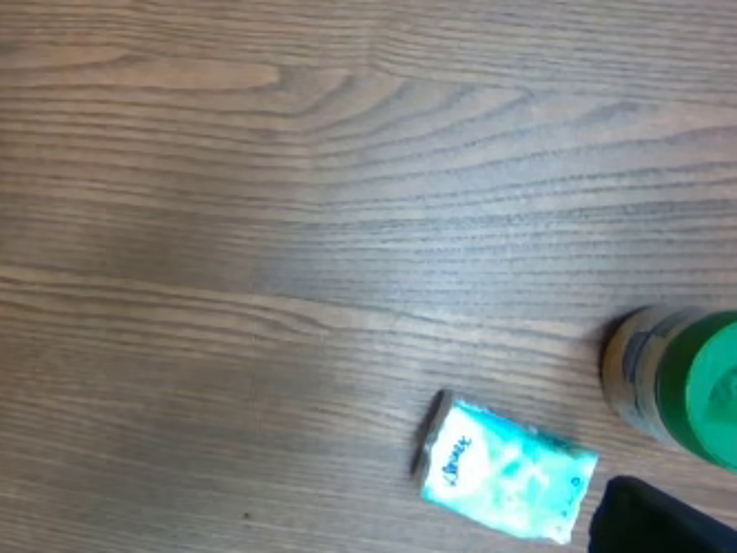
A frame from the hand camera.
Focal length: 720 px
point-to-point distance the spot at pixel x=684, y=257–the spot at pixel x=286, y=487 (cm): 23.8
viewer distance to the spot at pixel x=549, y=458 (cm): 36.1
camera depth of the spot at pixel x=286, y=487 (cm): 38.1
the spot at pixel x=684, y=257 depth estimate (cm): 39.7
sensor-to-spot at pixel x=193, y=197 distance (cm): 37.6
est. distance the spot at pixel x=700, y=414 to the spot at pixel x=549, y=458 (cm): 7.5
